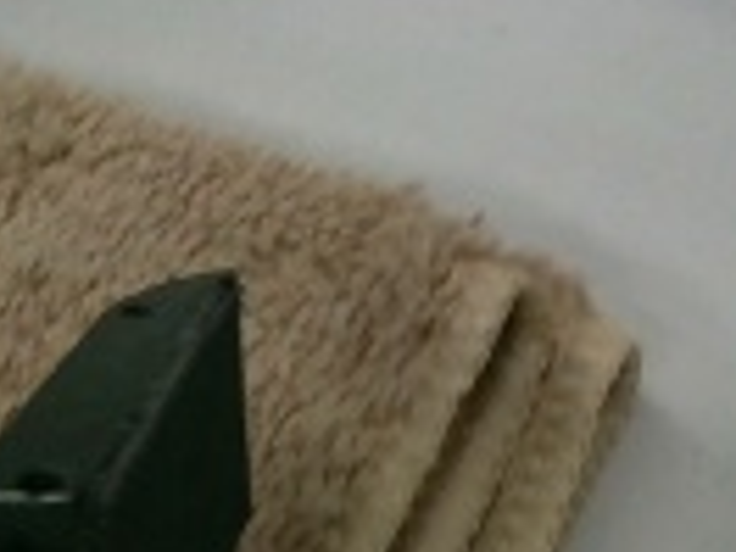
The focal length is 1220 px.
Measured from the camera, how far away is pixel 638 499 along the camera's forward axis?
0.124m

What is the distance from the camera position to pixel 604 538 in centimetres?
12.3

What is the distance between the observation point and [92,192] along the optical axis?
144 mm

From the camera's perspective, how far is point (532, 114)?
0.505 ft

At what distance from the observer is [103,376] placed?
0.266 ft

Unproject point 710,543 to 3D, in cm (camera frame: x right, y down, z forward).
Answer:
(3.5, 2.7, 12.0)

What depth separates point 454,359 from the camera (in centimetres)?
11.3

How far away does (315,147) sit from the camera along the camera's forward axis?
0.161 meters

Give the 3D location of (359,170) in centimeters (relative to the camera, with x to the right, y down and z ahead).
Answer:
(-0.1, -1.4, 15.7)

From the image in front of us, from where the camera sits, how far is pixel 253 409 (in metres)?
0.121

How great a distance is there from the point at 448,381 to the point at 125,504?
0.155 ft

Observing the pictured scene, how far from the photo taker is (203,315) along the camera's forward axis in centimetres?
8.9

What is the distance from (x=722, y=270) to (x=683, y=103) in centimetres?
2.5

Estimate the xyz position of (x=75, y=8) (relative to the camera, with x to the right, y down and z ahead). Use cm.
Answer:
(-4.4, -4.1, 18.9)

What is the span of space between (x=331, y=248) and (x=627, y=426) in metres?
0.037
